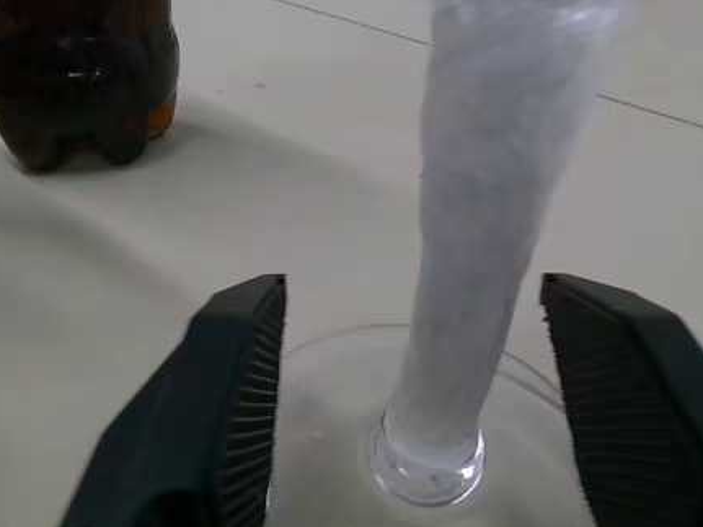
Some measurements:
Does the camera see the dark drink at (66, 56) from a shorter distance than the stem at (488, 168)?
No.
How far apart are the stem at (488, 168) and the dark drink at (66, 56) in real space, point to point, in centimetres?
It comes to 17.1 centimetres.
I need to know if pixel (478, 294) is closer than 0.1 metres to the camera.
Yes.
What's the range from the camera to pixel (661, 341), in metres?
Maybe 0.071 metres.
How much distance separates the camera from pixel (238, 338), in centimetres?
7.3 centimetres.
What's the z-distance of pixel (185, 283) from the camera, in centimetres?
About 16.7 centimetres from the camera.
